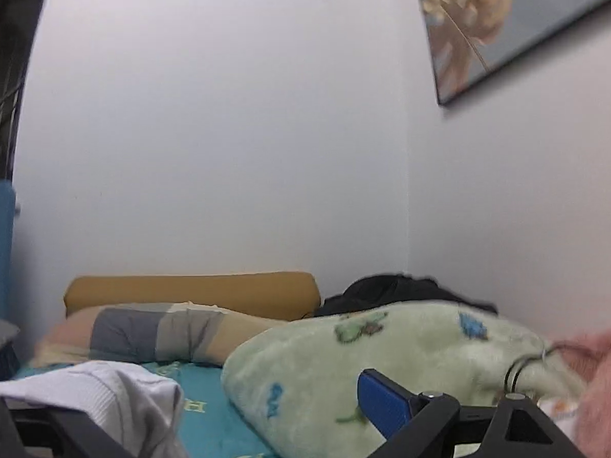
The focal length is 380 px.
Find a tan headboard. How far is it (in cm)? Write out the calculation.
Location: (281, 296)
Edges: (64, 296), (319, 296)
Apparent span = 319 − 64 = 255 px
True span ≈ 84.2 cm
Distance from the camera = focal length × true span ÷ apparent span = 380 × 84.2 ÷ 255 = 125.5 cm
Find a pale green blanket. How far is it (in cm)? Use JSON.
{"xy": [292, 378], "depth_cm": 49.0}
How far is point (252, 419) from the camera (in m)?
0.551
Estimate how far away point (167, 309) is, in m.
0.959
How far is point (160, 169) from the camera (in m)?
1.273
